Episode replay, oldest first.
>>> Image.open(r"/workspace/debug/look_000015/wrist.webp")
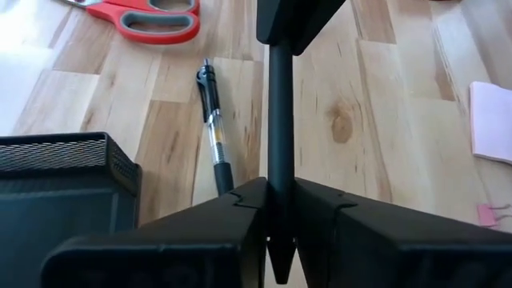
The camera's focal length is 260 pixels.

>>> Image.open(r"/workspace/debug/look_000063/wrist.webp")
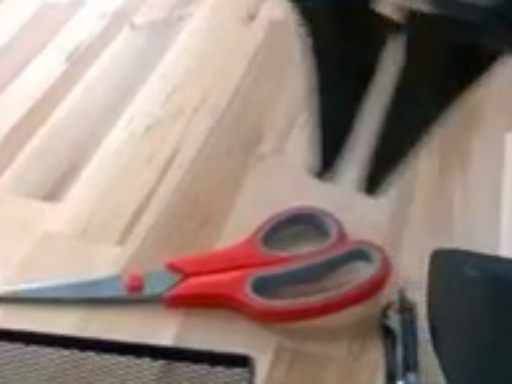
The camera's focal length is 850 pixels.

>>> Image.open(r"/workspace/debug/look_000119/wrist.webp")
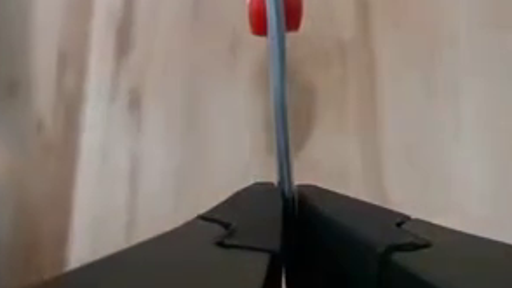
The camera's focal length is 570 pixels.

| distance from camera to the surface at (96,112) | 7 inches. |
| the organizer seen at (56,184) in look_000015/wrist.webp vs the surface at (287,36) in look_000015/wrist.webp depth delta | 2 inches. |
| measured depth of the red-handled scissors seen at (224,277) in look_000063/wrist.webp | 16 inches. |
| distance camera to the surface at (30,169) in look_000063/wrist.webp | 19 inches. |
